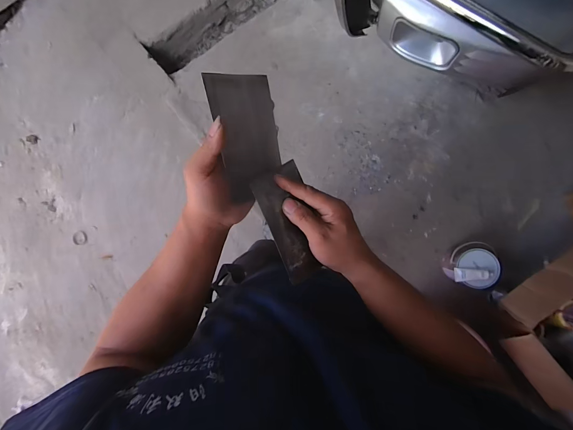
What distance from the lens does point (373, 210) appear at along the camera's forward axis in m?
1.449

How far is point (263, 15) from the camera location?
5.262 ft

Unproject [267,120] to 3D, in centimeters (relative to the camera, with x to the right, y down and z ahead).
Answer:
(-2.1, -10.8, 33.1)

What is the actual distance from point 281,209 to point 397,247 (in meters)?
1.207

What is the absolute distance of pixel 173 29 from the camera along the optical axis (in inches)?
68.14

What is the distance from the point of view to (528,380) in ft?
3.473

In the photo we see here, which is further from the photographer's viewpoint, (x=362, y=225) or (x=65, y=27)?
(x=65, y=27)

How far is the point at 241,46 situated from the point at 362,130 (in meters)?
0.802

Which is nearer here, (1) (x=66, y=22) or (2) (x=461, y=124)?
(2) (x=461, y=124)

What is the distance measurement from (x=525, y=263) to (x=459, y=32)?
1290 mm

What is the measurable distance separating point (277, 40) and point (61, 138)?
61.20 inches

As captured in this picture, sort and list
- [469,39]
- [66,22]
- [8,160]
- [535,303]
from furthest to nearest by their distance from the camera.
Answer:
[8,160]
[66,22]
[535,303]
[469,39]

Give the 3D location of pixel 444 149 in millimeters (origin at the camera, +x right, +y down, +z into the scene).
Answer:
(790, -329, 1457)

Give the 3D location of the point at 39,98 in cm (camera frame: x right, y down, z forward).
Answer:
(-170.6, -80.2, 200.9)

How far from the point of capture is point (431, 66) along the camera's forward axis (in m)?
0.805

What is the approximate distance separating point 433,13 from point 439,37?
0.066 meters

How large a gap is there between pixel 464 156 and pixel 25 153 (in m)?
2.765

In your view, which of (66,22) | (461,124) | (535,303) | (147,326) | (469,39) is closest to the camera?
(147,326)

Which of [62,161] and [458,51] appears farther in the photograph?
[62,161]

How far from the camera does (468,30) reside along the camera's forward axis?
2.133 ft

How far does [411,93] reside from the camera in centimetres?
143.3

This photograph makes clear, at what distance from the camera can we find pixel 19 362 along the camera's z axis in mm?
1901

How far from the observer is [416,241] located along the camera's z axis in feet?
4.679
